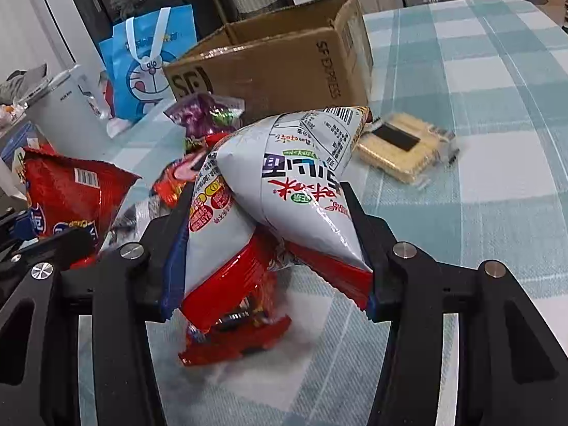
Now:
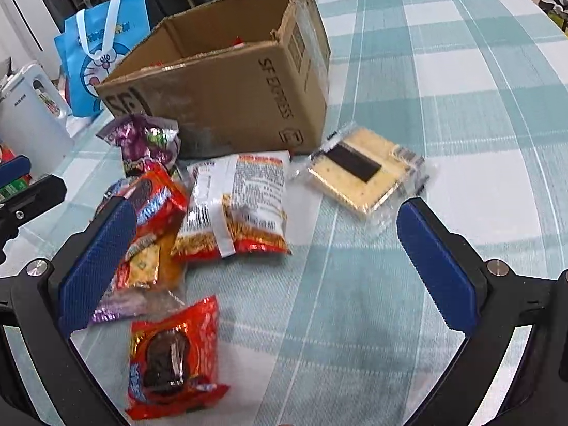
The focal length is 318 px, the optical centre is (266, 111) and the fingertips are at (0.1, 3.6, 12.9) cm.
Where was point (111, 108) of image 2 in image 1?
[175, 90]
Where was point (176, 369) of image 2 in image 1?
[242, 303]
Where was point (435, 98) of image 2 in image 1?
[462, 93]
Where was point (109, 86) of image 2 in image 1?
[177, 65]
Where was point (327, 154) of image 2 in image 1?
[373, 132]
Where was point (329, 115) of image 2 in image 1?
[372, 107]
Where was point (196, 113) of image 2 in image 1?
[256, 94]
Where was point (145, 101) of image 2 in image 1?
[209, 81]
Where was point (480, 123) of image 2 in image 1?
[501, 111]
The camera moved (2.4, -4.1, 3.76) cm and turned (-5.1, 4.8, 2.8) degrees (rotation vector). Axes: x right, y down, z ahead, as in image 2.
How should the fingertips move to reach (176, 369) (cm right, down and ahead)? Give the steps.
Same point in image 1: (242, 303)
Lens distortion: too large to triangulate
Depth by eye ≈ 11.5 cm
Right of the camera ≈ -4.5 cm
Down from the camera ≈ 13.0 cm
Offset = (right, down, depth) - fingertips = (-4.5, 13.0, 11.5) - (0.1, 3.6, 12.9) = (-4.6, 9.4, -1.4) cm
Between the fingers? no
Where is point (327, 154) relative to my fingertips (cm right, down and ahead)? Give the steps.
Same point in image 1: (373, 132)
Lens distortion: small
With the camera's turn undone = (373, 132) rotated by (5.1, -4.8, -2.8) degrees = (344, 99)
Parallax in y = 99 - 154 = -55 px
Pixels from centre = 99 - 111 = -12 px
Depth = (focal length × move down - pixels from centre × move ahead) / parallax = (318 × (-4.1) - (-12) × 3.76) / (-55) = (-1303.8 - (-45.12)) / (-55) = -1258.68 / (-55) = 22.9 cm
Right of the camera = (x - centre x) × depth / focal length = (327 - 266) × 22.9 / 318 = 4.4 cm
Down from the camera = (y - centre y) × depth / focal length = (154 - 111) × 22.9 / 318 = 3.1 cm
Offset = (right, down, depth) - fingertips = (4.4, 3.1, 22.9) - (0.1, 3.6, 12.9) = (4.3, -0.5, 10.0) cm
Between the fingers? no
